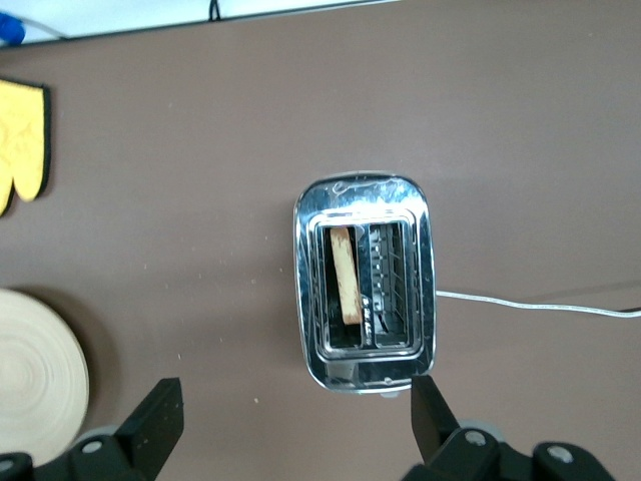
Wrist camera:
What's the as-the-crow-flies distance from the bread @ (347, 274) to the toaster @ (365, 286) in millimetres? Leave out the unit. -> 24
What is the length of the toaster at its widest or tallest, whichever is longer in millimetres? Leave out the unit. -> 245
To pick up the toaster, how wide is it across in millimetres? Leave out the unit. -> 154
